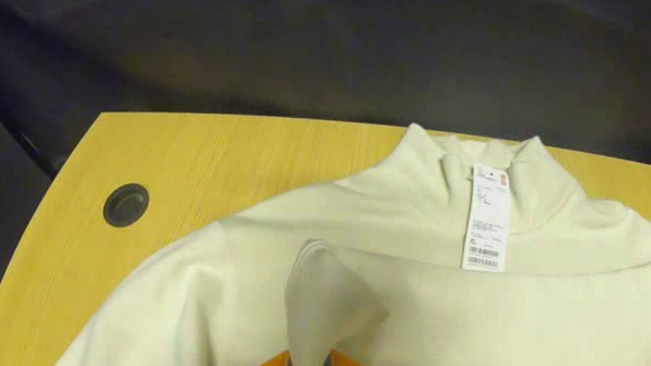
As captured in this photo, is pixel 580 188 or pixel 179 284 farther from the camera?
pixel 580 188

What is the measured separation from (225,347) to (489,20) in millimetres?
402

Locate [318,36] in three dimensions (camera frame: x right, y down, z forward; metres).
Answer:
(-0.006, -0.166, 0.322)

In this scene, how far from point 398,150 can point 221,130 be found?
0.212 metres

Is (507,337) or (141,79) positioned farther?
(141,79)

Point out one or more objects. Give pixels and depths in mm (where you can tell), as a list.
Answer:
- light wooden table (177, 160): 381 mm
- folded-over sleeve (352, 290)
- white tag (486, 217): 294 mm
- cream garment (482, 318): 228 mm

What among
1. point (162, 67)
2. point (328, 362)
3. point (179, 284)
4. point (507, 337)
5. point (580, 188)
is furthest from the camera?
point (162, 67)

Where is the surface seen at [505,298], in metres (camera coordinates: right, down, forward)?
(0.145, 0.103, 0.238)

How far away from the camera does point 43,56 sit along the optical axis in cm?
35.3

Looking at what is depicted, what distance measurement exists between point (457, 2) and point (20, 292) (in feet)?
1.889

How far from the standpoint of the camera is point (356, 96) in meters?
0.381

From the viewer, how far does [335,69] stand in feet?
1.161

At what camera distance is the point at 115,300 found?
0.247 m

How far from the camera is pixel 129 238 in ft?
1.030

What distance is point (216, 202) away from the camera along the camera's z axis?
0.341 metres

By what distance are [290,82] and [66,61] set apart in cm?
33.3

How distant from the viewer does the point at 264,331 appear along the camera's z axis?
0.804ft

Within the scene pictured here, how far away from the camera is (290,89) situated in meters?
0.386
